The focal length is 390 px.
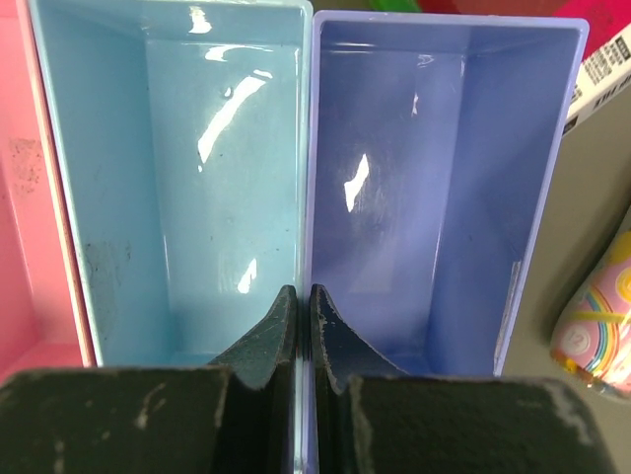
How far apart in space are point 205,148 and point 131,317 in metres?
0.081

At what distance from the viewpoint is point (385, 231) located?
7.46 inches

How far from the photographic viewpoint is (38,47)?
0.353 ft

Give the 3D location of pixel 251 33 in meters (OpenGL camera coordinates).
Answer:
(-0.023, 0.076, -0.141)

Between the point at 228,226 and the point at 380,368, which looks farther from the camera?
the point at 228,226

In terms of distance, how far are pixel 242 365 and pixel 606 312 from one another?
0.632ft

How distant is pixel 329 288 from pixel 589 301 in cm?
13.3

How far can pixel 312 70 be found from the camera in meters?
0.104

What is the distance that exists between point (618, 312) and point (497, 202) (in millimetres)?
100

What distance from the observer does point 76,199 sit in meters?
0.125

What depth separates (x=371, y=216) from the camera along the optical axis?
0.187 metres

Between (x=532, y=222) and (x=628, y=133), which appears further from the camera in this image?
(x=628, y=133)

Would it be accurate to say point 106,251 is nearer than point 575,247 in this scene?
Yes

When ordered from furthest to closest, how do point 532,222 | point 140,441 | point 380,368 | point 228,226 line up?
point 228,226
point 532,222
point 380,368
point 140,441

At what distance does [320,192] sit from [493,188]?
0.245ft

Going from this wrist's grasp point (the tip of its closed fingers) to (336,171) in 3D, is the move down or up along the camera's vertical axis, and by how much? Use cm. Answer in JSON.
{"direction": "up", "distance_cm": 5.2}

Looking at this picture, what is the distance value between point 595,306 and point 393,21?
17.5cm

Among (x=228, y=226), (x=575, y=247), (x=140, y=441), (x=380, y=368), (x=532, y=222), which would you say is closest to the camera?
(x=140, y=441)

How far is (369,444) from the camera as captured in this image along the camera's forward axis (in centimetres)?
3.1

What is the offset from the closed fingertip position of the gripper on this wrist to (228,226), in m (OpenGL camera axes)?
(-0.039, 0.027, -0.040)

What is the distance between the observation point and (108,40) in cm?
13.5

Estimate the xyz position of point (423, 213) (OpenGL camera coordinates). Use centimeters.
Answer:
(5.2, 1.3, -18.6)

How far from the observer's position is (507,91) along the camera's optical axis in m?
0.135

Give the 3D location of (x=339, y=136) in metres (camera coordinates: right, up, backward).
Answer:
(0.011, 0.046, -0.173)

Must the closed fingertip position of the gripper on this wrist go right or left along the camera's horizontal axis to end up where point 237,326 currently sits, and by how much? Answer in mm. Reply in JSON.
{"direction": "left", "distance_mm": 38}

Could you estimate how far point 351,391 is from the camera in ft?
0.115

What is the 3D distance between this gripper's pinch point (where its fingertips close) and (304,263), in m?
0.032
